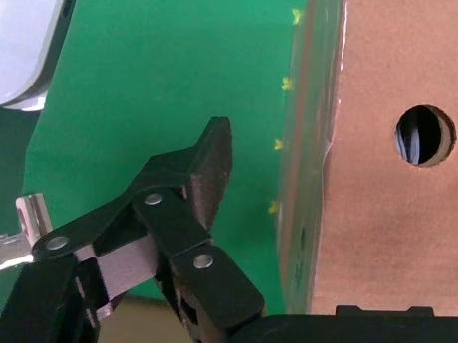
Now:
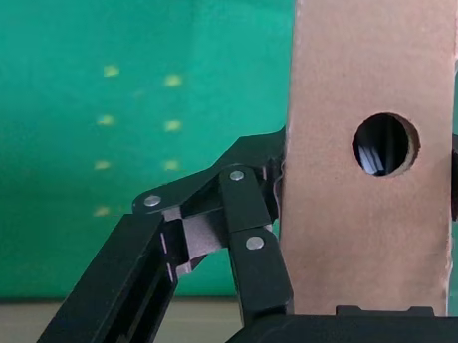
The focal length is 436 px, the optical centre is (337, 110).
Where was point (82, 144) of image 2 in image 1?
[251, 108]
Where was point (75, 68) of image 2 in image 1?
[248, 3]
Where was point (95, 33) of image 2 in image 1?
out of view
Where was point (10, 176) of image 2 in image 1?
[165, 141]
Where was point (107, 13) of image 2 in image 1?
out of view
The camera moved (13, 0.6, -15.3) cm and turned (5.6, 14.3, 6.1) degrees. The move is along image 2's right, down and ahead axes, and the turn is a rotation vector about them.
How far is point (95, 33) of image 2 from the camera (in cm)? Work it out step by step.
Same point in image 1: out of view, so can't triangulate
Estimated depth ≈ 51.2 cm
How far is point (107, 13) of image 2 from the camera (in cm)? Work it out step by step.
Same point in image 1: out of view, so can't triangulate
Estimated depth ≈ 52.1 cm
